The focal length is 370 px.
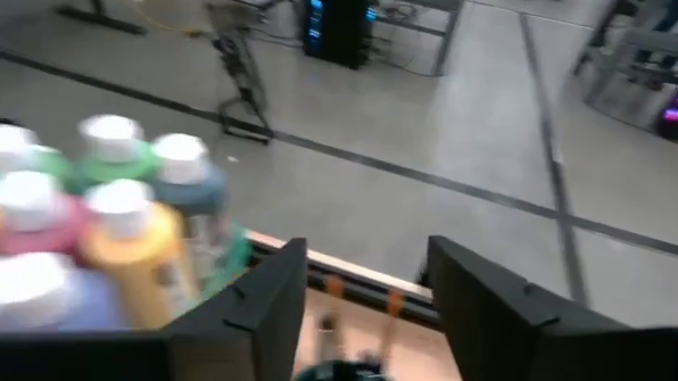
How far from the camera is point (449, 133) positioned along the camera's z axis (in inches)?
86.36

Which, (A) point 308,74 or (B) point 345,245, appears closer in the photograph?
(B) point 345,245

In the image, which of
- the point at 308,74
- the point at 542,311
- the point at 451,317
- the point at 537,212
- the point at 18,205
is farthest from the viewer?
the point at 308,74

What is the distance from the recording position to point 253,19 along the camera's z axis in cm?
298.0

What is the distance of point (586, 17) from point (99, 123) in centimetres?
542.4

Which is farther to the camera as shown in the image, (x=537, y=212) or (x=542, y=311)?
(x=537, y=212)

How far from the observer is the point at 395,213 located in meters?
1.647

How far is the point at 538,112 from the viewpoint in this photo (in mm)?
2532

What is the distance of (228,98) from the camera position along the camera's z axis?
2.163 metres

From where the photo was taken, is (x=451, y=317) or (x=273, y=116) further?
(x=273, y=116)

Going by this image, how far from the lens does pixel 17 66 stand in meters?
2.139

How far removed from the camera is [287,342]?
80 mm

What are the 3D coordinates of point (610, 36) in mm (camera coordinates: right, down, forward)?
(2152, -1219, 2881)

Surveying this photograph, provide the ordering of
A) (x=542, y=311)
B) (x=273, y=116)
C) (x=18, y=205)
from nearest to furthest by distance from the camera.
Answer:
(x=542, y=311) → (x=18, y=205) → (x=273, y=116)

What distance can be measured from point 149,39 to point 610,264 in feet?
10.042

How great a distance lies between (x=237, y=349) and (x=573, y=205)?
2150mm

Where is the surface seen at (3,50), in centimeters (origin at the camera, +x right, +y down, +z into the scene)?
(-206.8, -86.3, 224.5)

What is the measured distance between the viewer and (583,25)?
4079 mm

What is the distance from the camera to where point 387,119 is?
2.211 m

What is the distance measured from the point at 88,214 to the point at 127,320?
0.230ft

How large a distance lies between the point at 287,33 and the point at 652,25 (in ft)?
8.373

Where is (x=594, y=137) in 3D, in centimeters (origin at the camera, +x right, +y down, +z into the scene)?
(166.1, -34.8, 237.5)

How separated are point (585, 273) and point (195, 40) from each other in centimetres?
276.5
